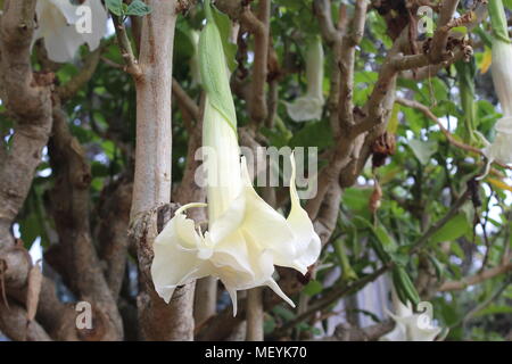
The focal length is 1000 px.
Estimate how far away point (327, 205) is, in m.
1.59
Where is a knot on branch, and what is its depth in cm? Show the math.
Position in the image: (149, 232)
Opposite edges: (141, 272), (160, 205)
Size in the image = √((160 - 141)² + (272 - 205)²) = 70 px
True size ≈ 7.7 cm
Depth = focal length × true size / size in the image = 1000 × 7.7 / 70 = 110.0 cm
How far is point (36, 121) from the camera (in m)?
1.47
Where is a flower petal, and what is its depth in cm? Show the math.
Position in the image: (302, 229)
Opposite edges: (290, 156), (306, 271)
Size in the image = √((306 - 290)² + (271 - 156)²) = 116 px
True size ≈ 11.8 cm
Depth = focal length × true size / size in the image = 1000 × 11.8 / 116 = 101.7 cm
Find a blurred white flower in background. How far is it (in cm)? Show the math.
Position in the image: (410, 324)
Opposite edges: (388, 312), (435, 338)
Size in the image = √((435 - 388)² + (338 - 312)²) = 54 px
True size ≈ 9.3 cm
Depth = focal length × true size / size in the image = 1000 × 9.3 / 54 = 172.2 cm
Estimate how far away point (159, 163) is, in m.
1.12
